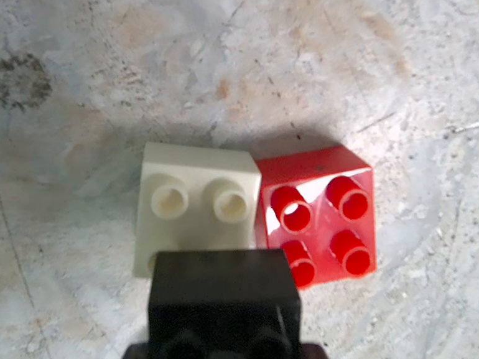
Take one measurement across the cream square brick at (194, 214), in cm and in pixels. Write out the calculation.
True size ≈ 3.1 cm
Edge pixels: (137, 209), (255, 221)
Size in pixels = √((255 − 137)² + (221 − 209)²) = 119 px
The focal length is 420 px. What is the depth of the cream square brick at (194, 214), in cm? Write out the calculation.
Distance = focal length × true size / size in pixels = 420 × 3.1 / 119 = 10.9 cm
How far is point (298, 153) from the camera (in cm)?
13.0
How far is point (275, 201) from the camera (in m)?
0.114
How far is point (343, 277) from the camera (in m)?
0.120
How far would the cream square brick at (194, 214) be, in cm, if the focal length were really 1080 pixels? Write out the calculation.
Distance = focal length × true size / size in pixels = 1080 × 3.1 / 119 = 28.1 cm
